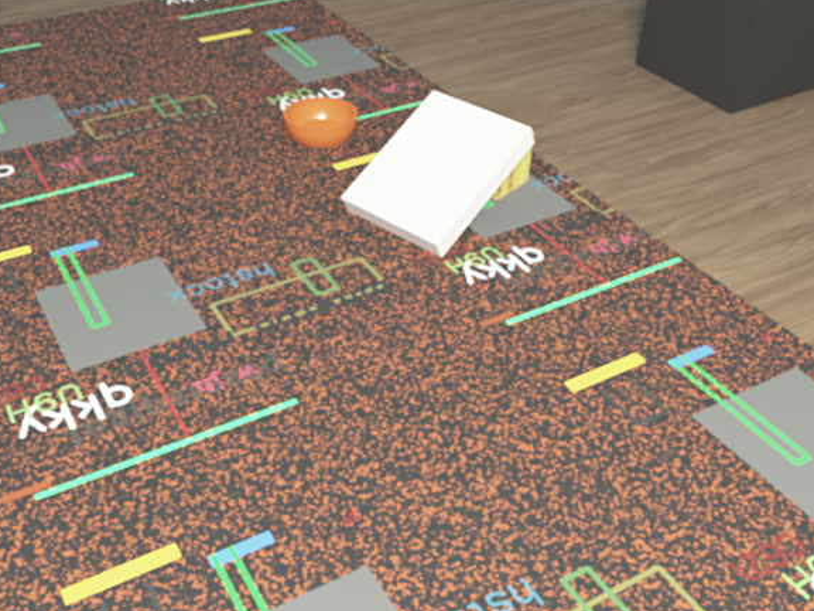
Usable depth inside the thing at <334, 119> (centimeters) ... 1.9
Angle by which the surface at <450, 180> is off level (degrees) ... 26
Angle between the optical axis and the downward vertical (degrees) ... 52
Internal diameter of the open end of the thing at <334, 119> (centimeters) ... 6.4
